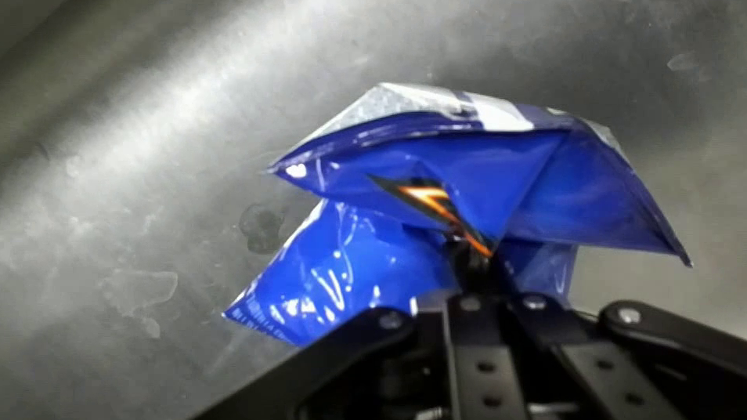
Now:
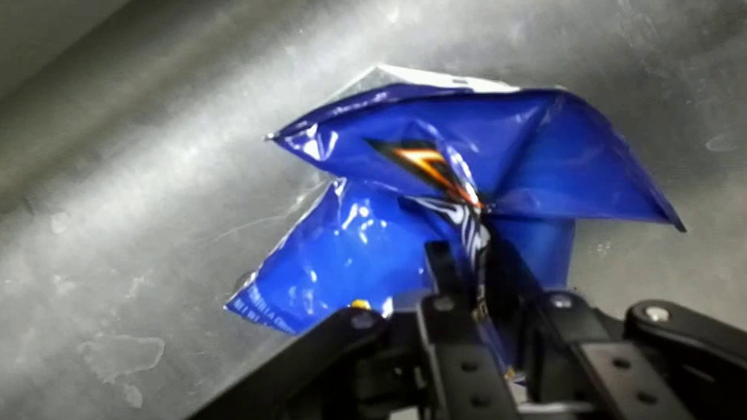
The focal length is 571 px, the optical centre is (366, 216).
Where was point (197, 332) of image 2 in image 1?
[208, 265]
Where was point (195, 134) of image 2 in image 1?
[195, 75]
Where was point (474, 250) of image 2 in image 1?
hidden
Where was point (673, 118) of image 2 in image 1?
[645, 41]
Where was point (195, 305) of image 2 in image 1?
[204, 239]
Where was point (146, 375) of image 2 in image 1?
[162, 307]
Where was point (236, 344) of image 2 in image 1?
[244, 274]
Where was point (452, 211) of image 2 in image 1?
moved
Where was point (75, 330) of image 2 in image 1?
[94, 267]
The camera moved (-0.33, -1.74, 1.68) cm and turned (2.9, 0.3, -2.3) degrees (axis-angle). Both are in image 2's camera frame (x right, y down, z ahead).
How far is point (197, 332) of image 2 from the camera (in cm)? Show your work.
Match in image 1: (208, 265)
Lens distortion: small
Without the rotation = (208, 265) rotated by (-2.9, -0.3, 2.3) degrees = (201, 288)
Shift in y = 288 − 332 = -44 px
Pixels from centre = 288 − 216 = 72 px
Depth = (focal length × move down − pixels from centre × move ahead) / shift = (571 × (-1.74) − 72 × 1.68) / (-44) = (-993.54 − 120.96) / (-44) = -1114.5 / (-44) = 25.3 cm
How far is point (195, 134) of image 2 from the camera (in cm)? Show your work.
Match in image 1: (195, 75)
Lens distortion: small
Without the rotation = (195, 75) rotated by (-2.9, -0.3, 2.3) degrees = (199, 98)
Shift in y = 98 − 134 = -36 px
Pixels from centre = 98 − 216 = -118 px
Depth = (focal length × move down − pixels from centre × move ahead) / shift = (571 × (-1.74) − (-118) × 1.68) / (-36) = (-993.54 − (-198.24)) / (-36) = -795.3 / (-36) = 22.1 cm
